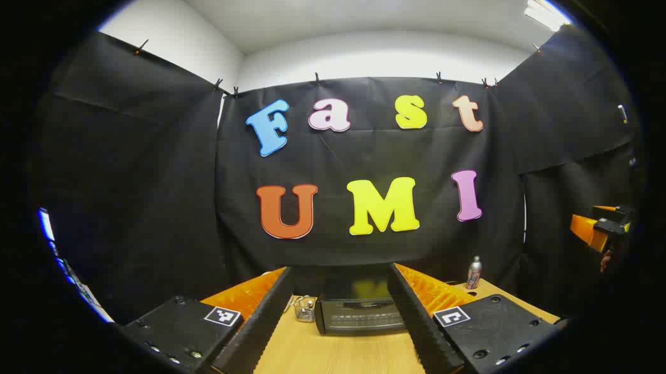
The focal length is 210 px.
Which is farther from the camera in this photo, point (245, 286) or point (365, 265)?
point (365, 265)

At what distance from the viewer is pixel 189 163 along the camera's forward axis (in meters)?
0.755

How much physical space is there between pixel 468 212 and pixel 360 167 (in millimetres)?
581

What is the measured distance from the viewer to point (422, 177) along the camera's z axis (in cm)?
88.2

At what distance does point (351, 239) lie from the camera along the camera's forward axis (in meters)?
0.869

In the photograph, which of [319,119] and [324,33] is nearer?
[319,119]

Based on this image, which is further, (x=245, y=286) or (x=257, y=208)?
(x=257, y=208)

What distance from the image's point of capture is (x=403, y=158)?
0.917 m

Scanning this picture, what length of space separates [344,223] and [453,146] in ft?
2.257

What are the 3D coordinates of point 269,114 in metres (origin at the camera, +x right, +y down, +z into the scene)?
(-0.342, -0.435, 0.980)

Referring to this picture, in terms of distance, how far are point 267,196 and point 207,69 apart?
1.435m

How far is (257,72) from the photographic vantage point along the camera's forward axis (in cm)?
155.5

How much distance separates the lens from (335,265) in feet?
2.787

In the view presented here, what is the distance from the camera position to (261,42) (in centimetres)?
153.4

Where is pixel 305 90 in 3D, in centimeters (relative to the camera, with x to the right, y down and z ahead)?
(-16.0, -59.9, 99.0)

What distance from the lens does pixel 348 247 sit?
2.831ft

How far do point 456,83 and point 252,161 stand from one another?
1308 mm

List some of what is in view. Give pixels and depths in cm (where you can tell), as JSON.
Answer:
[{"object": "can", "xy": [474, 272], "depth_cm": 58.4}, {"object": "small glass holder", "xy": [305, 308]}, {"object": "wooden table", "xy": [320, 367]}, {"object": "electric oven", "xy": [360, 315], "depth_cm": 43.9}]
